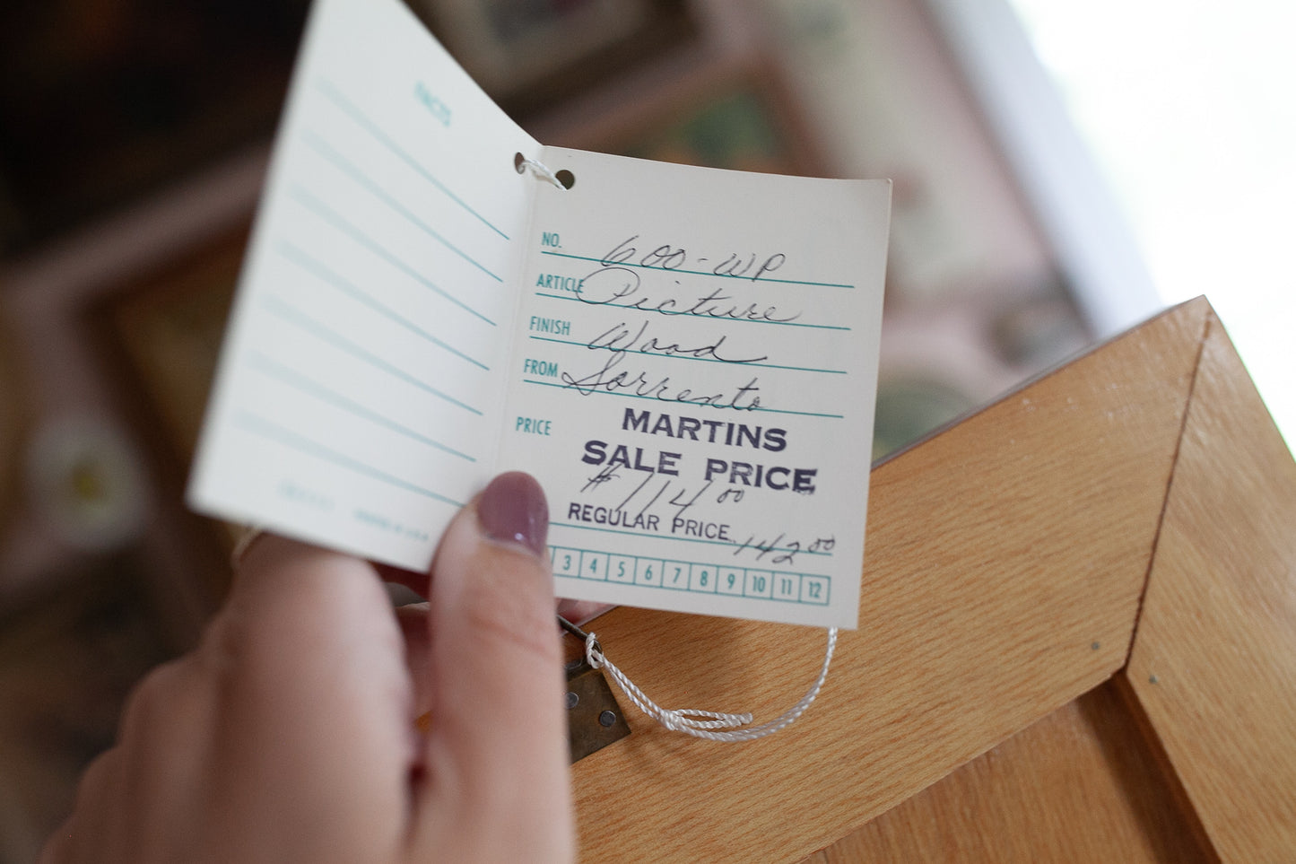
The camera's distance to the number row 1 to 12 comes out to 12.5 centimeters.
